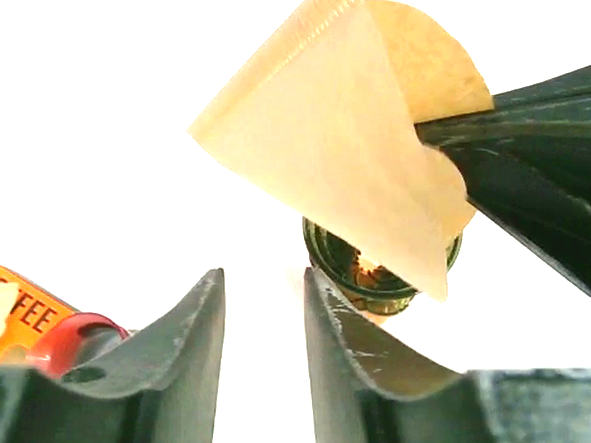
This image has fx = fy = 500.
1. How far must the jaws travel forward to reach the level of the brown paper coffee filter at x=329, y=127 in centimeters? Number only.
1.8
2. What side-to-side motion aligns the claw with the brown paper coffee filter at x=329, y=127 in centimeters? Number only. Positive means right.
1.7
